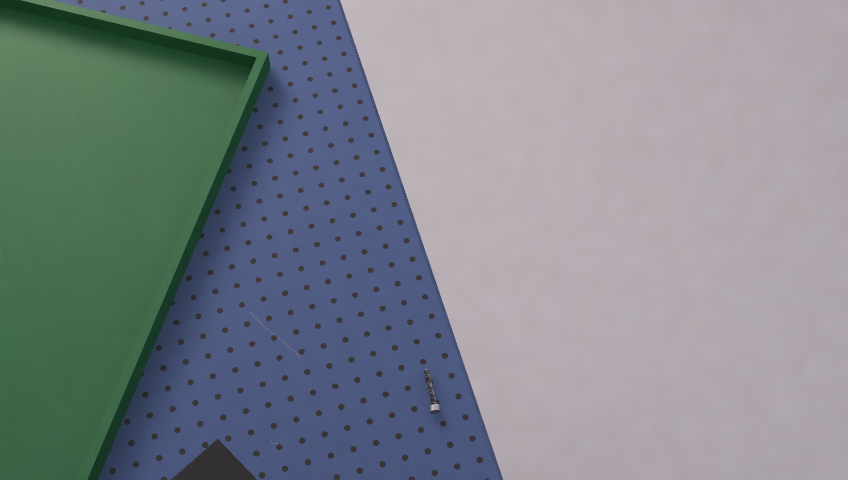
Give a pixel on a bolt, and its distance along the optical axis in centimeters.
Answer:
(434, 405), 66.3 centimeters

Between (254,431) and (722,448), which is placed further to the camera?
(722,448)

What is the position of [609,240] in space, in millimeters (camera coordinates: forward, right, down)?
(1585, 217, 1)

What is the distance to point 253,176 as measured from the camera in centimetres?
73.1

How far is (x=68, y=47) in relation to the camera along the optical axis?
0.77 metres

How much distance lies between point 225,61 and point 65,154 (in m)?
0.10

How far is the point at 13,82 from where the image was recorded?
0.76 metres

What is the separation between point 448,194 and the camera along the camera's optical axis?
5.295ft

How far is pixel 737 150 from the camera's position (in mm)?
1643

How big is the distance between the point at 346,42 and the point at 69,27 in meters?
0.16

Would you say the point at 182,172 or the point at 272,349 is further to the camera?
the point at 182,172

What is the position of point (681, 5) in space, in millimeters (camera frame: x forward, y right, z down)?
(1746, 332, -302)

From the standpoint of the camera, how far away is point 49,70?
2.495 feet

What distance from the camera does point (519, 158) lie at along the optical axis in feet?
5.37

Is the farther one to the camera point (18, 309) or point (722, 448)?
point (722, 448)

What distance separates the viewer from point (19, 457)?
654 mm

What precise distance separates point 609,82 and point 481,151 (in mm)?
191

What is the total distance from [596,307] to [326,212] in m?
0.86
